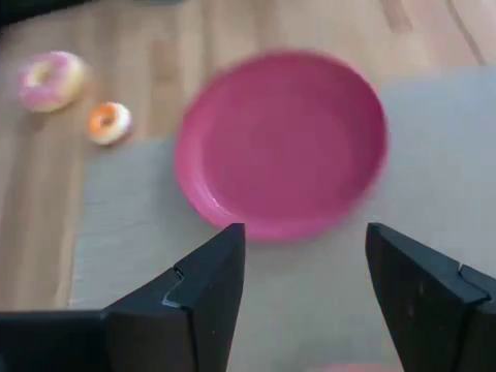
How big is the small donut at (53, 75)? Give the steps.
Physical size ~ 7.5 cm
Opposite edges: (18, 89), (84, 73)
Apparent size = sqrt((84 - 18)**2 + (89 - 73)**2) = 68 px
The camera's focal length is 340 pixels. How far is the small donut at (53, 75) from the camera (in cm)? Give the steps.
Depth = focal length * physical size / apparent size = 340 * 7.5 / 68 = 37.5 cm
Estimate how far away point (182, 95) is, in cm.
38.0
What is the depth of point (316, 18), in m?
0.393
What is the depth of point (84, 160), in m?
0.367
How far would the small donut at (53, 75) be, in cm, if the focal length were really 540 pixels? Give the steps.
Depth = focal length * physical size / apparent size = 540 * 7.5 / 68 = 59.6 cm
